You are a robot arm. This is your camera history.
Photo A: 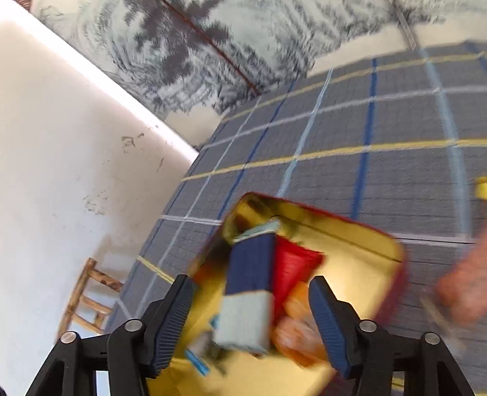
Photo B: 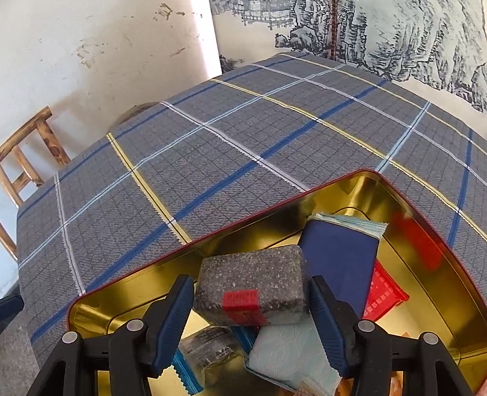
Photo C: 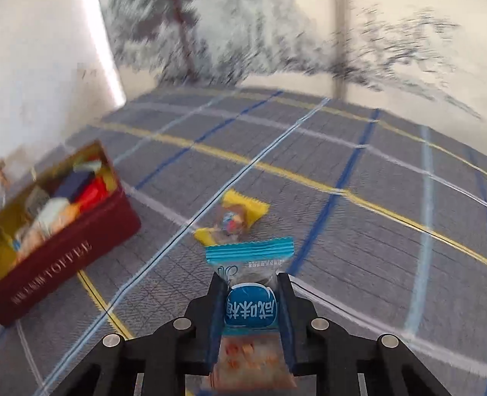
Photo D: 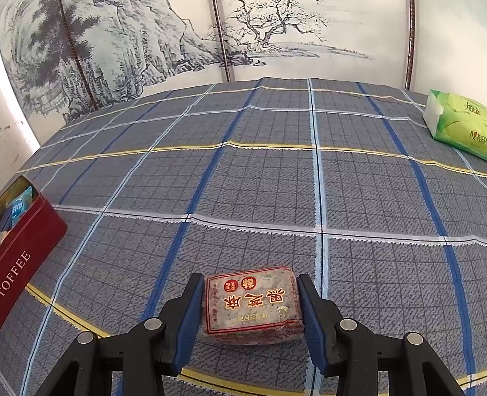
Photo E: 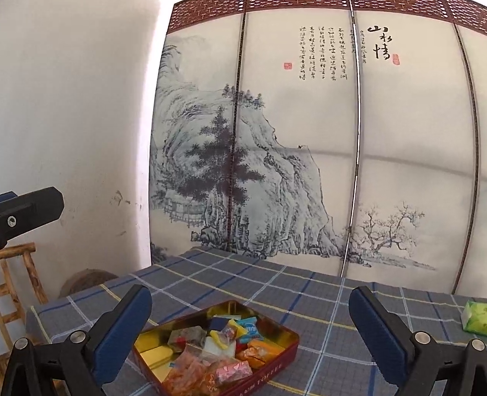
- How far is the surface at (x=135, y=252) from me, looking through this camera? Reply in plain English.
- The z-distance from the camera to the surface at (x=135, y=252) is 1.207 metres.
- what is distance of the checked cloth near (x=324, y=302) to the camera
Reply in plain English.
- The range from the camera to the checked cloth near (x=324, y=302) is 0.536 metres.
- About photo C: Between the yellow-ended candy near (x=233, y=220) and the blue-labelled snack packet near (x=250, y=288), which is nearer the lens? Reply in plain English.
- Between the blue-labelled snack packet near (x=250, y=288) and the yellow-ended candy near (x=233, y=220), the one more in the foreground is the blue-labelled snack packet.
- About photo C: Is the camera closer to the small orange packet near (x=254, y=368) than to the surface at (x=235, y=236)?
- yes
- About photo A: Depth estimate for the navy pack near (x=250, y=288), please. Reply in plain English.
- The distance from the camera to the navy pack near (x=250, y=288) is 0.182 metres.
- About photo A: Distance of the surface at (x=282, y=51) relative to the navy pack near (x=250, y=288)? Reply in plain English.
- In the real scene, the navy pack near (x=250, y=288) and the surface at (x=282, y=51) are separated by 0.604 metres, point to point.
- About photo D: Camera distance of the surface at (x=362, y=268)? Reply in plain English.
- The surface at (x=362, y=268) appears at a camera distance of 0.129 metres.
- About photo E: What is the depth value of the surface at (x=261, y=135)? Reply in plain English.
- The depth of the surface at (x=261, y=135) is 0.910 metres.
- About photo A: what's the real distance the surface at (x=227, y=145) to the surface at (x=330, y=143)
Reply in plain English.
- Between the surface at (x=227, y=145) and the surface at (x=330, y=143), the distance is 0.270 metres.
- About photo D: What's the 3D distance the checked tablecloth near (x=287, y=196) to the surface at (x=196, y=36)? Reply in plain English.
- distance from the checked tablecloth near (x=287, y=196) to the surface at (x=196, y=36) is roughly 0.574 metres
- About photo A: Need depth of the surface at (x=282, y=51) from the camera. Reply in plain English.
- Measured from the camera, the surface at (x=282, y=51) is 0.543 metres away.
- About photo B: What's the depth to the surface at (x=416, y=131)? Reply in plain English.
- The z-distance from the camera to the surface at (x=416, y=131) is 0.266 metres.
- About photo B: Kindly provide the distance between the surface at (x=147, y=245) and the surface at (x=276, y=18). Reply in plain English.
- The Euclidean distance from the surface at (x=147, y=245) to the surface at (x=276, y=18) measures 0.721 metres.
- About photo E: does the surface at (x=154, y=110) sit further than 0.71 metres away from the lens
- yes
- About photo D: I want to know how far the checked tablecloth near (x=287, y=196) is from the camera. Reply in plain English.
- The camera is separated from the checked tablecloth near (x=287, y=196) by 0.186 metres.
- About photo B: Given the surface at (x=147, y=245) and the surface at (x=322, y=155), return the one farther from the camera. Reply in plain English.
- Between the surface at (x=147, y=245) and the surface at (x=322, y=155), the one lying at greater depth is the surface at (x=322, y=155).
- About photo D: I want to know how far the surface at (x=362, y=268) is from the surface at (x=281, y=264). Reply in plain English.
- The distance of the surface at (x=362, y=268) from the surface at (x=281, y=264) is about 0.052 metres.
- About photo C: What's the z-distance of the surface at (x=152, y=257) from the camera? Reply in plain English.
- The surface at (x=152, y=257) is at a depth of 0.186 metres.
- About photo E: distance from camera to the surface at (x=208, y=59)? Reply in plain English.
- The camera sees the surface at (x=208, y=59) at a depth of 0.971 metres.
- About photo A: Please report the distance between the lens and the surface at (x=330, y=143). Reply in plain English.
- The camera sees the surface at (x=330, y=143) at a depth of 0.279 metres.
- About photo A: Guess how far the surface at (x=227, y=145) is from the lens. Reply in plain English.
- The surface at (x=227, y=145) appears at a camera distance of 0.503 metres.
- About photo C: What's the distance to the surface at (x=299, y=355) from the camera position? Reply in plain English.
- From the lens, the surface at (x=299, y=355) is about 0.060 metres away.
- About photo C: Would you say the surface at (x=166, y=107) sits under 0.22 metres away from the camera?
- no
